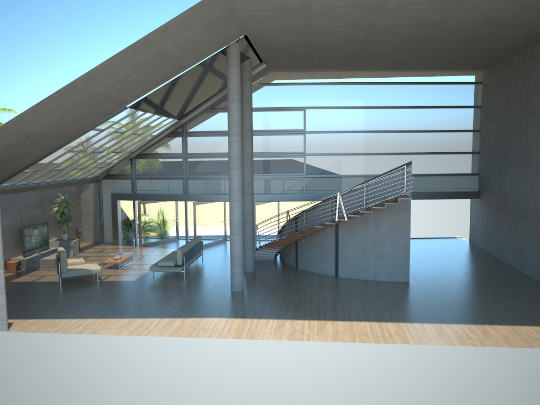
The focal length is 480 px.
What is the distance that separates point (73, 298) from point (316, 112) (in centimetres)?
1141

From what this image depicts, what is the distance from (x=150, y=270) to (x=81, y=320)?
160 inches

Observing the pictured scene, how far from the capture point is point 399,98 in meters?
19.5

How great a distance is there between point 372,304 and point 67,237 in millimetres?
12567

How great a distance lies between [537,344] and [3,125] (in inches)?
471

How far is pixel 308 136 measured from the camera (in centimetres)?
1947

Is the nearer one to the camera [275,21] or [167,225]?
[275,21]

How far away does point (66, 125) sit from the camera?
12.4 m

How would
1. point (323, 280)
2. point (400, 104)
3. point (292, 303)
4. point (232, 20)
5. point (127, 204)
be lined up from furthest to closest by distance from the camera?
point (127, 204) > point (400, 104) > point (323, 280) > point (292, 303) > point (232, 20)

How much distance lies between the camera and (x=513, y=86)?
54.0ft

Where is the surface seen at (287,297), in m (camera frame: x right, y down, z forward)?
(0.47, 2.58, 13.08)

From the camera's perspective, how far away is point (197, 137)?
1992 cm

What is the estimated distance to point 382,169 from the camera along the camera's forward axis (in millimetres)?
19744

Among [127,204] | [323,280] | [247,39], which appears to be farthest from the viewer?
[127,204]

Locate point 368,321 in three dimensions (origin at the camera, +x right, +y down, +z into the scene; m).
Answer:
(2.29, 2.75, 11.19)

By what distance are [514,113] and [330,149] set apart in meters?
6.66

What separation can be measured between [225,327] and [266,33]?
7.75m

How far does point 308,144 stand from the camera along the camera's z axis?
768 inches

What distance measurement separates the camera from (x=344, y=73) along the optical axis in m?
19.6

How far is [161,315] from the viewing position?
38.5ft

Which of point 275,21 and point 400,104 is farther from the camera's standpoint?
point 400,104

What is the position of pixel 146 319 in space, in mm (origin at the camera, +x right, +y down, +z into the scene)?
(-2936, 2782, 11406)

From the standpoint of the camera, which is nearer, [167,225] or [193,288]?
[193,288]
